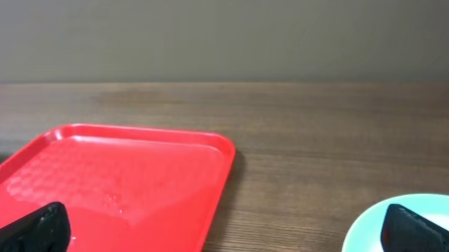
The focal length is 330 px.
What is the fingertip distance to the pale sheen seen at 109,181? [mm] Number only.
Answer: 339
